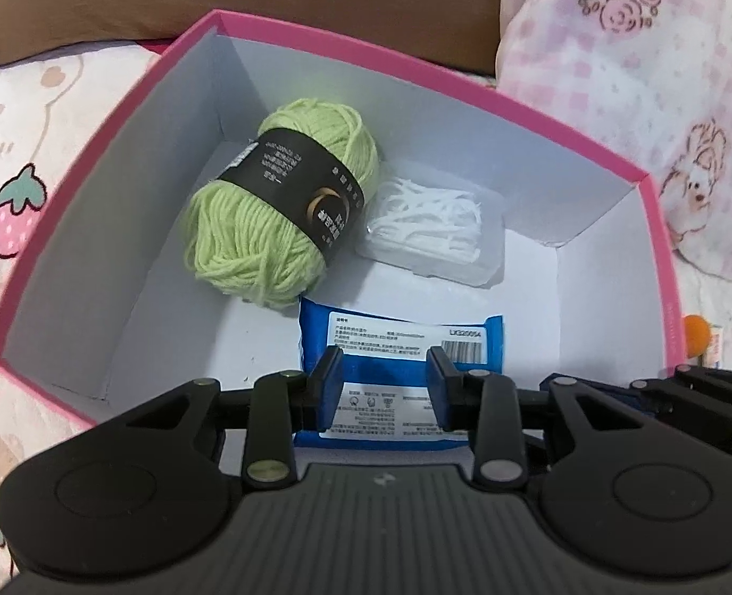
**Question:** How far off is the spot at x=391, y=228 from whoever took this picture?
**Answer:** 23.2 cm

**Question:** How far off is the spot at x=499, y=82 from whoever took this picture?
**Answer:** 25.5 cm

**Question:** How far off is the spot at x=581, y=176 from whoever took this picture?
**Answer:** 21.3 cm

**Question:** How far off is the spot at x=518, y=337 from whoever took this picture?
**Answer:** 25.2 cm

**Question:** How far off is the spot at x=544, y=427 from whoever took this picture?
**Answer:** 8.9 cm

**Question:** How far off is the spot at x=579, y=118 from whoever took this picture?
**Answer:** 23.1 cm

